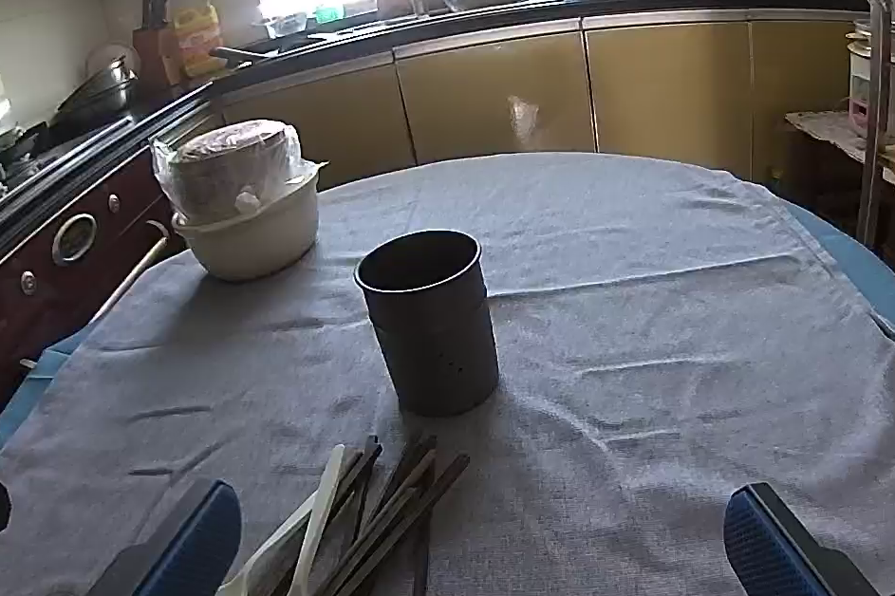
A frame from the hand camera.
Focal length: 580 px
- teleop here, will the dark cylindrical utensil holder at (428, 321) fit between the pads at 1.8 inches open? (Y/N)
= N.
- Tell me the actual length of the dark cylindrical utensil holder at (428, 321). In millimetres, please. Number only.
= 128
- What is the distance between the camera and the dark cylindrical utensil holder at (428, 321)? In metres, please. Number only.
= 0.350
